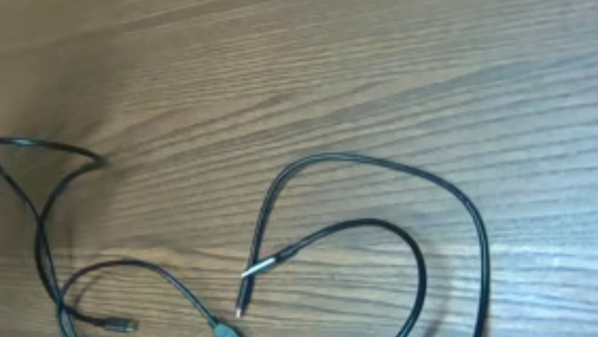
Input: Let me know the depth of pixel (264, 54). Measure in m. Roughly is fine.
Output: 0.56 metres.
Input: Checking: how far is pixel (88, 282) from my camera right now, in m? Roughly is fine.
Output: 0.59 metres.
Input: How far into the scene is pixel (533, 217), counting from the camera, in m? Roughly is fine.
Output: 0.46 metres.
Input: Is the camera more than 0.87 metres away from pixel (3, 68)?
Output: No.
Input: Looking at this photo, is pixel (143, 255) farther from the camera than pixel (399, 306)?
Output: Yes.
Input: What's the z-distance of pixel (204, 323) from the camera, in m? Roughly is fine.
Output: 0.54 metres.
